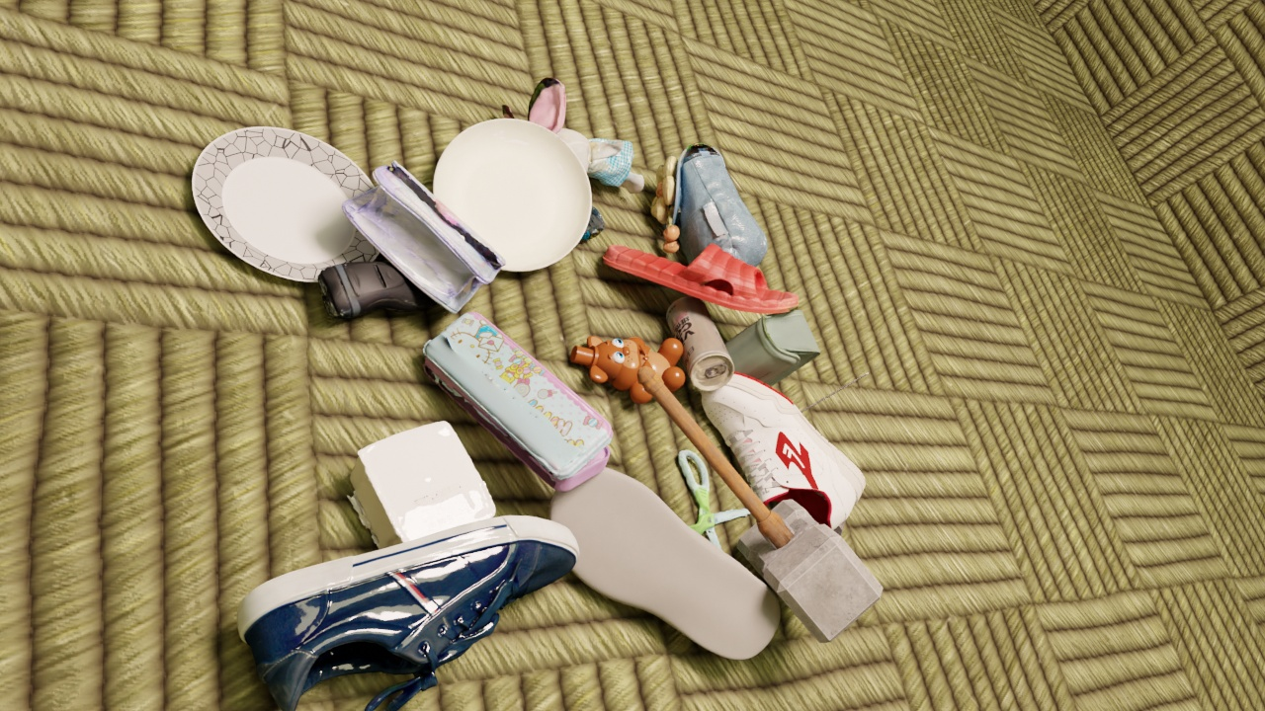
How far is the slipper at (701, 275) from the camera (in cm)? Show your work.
Edge pixels: (610, 245), (792, 310)
True size across the line of sight ~ 23.6 cm
Size in the image = sqrt((792 - 610)**2 + (310 - 245)**2) = 193 px
Focal length ~ 910 px
Distance from the camera = focal length * true size / size in the image = 910 * 23.6 / 193 = 111.3 cm
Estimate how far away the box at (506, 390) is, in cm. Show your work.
Edge pixels: (441, 332), (601, 471)
True size across the line of sight ~ 20.6 cm
Size in the image = sqrt((601 - 441)**2 + (471 - 332)**2) = 212 px
Distance from the camera = focal length * true size / size in the image = 910 * 20.6 / 212 = 88.4 cm
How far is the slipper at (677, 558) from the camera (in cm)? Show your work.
Edge pixels: (556, 493), (756, 655)
True size across the line of sight ~ 26.1 cm
Size in the image = sqrt((756 - 556)**2 + (655 - 493)**2) = 257 px
Distance from the camera = focal length * true size / size in the image = 910 * 26.1 / 257 = 92.4 cm
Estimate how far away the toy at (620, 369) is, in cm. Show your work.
Edge pixels: (568, 356), (680, 359)
True size across the line of sight ~ 12.8 cm
Size in the image = sqrt((680 - 568)**2 + (359 - 356)**2) = 112 px
Distance from the camera = focal length * true size / size in the image = 910 * 12.8 / 112 = 104.0 cm
